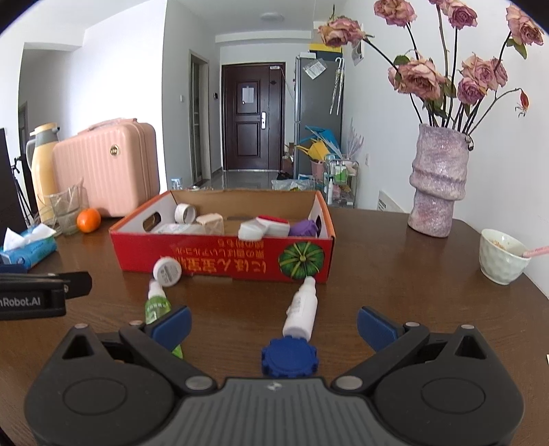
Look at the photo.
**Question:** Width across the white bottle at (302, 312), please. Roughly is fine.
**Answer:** Around 0.03 m

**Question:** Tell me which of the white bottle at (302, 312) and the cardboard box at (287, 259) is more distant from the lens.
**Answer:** The cardboard box

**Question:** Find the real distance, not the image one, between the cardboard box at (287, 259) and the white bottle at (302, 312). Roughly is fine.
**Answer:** Around 0.09 m

